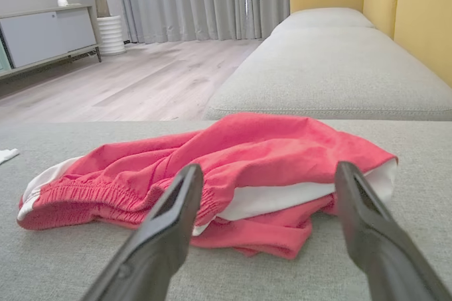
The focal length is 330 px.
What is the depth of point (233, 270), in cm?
23.3
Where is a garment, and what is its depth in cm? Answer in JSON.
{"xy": [294, 158], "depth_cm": 23.2}
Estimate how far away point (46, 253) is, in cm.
25.8
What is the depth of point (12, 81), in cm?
248.4
